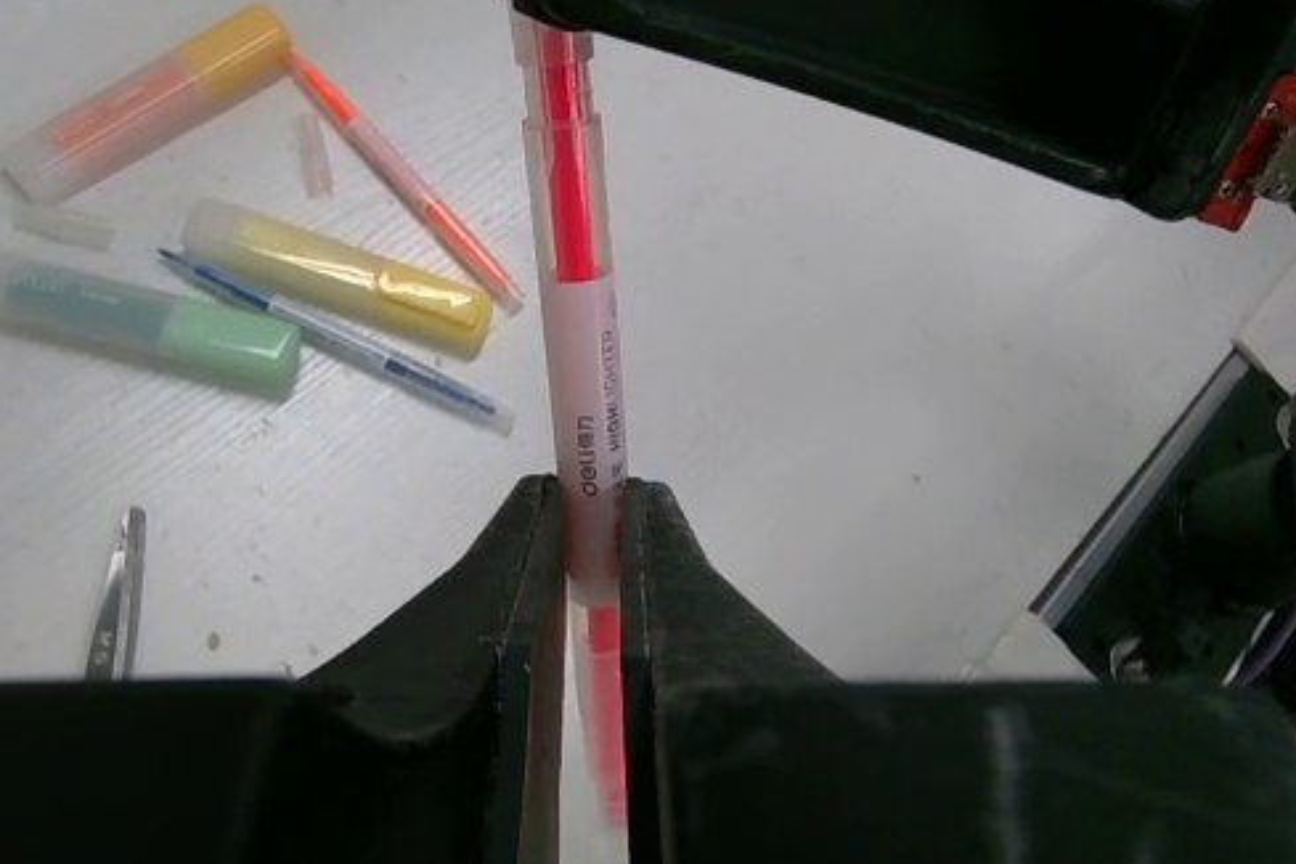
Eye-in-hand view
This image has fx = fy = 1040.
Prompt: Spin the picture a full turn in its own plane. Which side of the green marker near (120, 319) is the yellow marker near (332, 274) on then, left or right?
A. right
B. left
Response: A. right

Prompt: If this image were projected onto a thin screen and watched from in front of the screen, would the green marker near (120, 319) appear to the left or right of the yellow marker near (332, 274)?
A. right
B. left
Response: B. left

